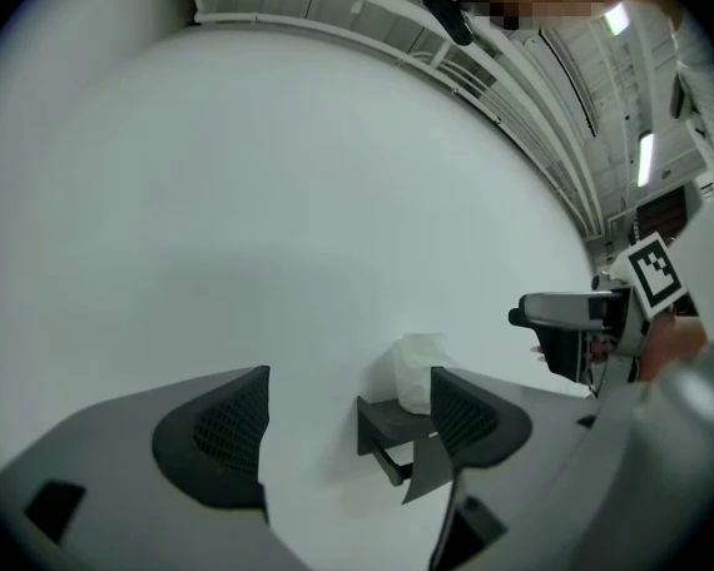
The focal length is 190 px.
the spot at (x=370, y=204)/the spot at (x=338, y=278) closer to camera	The spot at (x=338, y=278)
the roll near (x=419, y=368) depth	19.6 centimetres
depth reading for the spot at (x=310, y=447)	19.1 centimetres
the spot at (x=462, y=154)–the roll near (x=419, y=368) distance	73.2 centimetres
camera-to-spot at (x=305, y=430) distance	19.5 centimetres
